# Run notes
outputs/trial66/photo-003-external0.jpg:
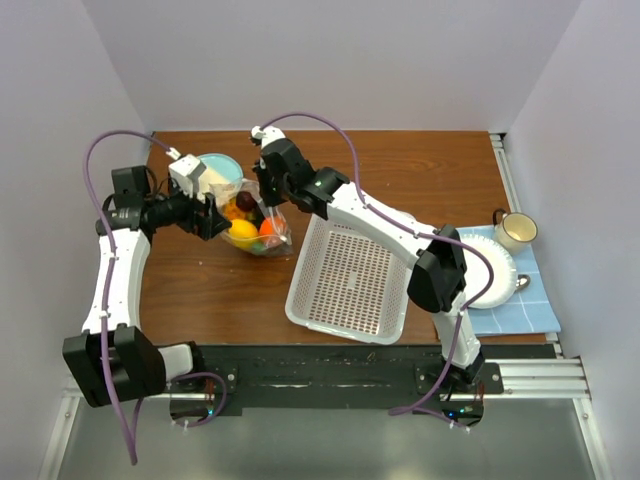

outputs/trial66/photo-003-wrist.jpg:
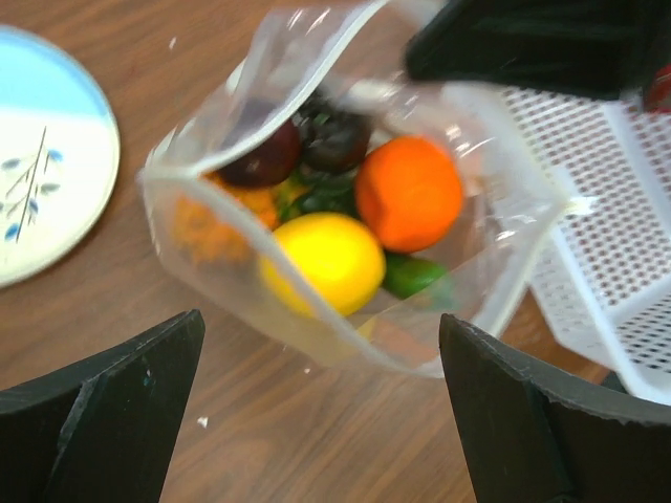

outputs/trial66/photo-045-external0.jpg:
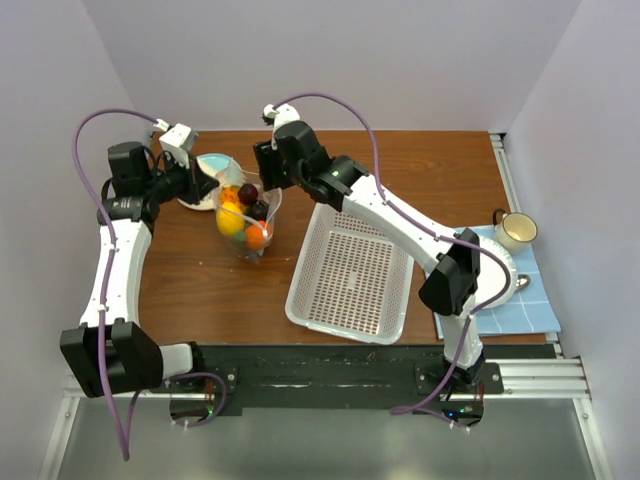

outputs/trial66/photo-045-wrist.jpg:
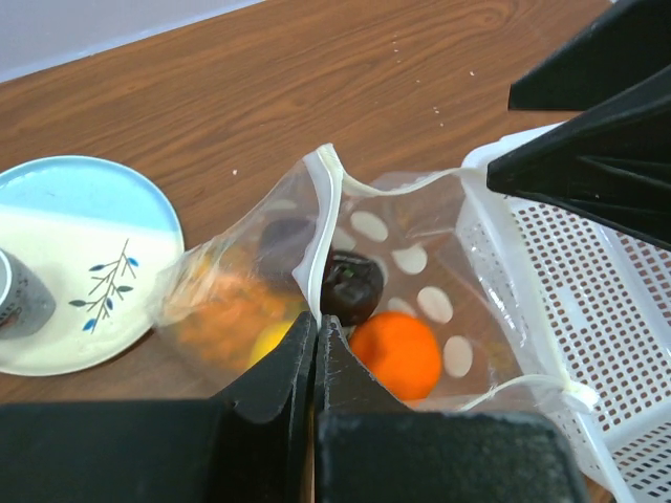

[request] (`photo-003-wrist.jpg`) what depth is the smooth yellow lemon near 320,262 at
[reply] about 23.1 cm
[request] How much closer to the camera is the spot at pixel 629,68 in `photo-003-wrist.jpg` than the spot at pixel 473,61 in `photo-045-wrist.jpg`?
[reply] 44.4 cm
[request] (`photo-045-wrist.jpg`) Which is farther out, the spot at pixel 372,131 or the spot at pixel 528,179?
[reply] the spot at pixel 372,131
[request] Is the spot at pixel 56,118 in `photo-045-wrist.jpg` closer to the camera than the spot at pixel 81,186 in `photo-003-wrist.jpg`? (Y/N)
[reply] N
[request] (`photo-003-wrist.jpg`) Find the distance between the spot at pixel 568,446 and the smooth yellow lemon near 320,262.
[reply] about 17.4 cm
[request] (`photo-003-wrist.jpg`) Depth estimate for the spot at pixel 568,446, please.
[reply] about 6.7 cm
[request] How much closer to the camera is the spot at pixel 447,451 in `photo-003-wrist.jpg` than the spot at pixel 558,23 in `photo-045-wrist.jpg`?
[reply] 29.3 cm
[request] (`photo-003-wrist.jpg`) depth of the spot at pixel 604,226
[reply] about 41.9 cm
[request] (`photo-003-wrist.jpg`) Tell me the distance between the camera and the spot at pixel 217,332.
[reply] about 32.5 cm
